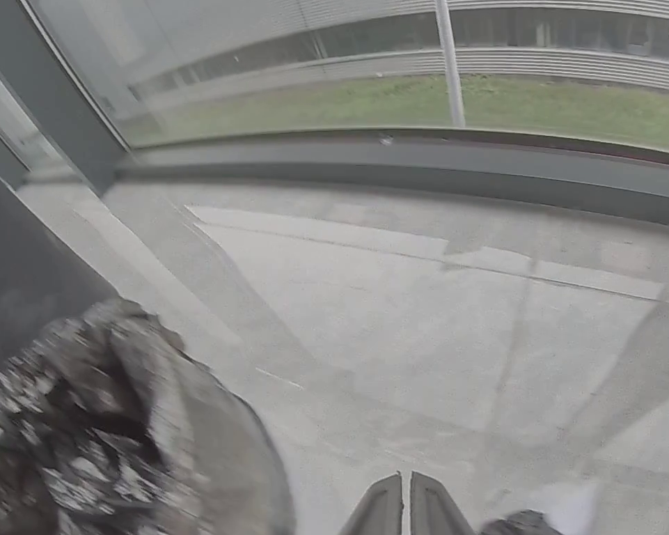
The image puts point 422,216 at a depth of 506 mm.
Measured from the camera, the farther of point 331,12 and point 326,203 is point 326,203.
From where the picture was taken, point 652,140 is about 346 mm away.
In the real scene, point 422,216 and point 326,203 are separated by 174 mm, point to point.
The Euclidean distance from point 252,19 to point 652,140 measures 618 mm.
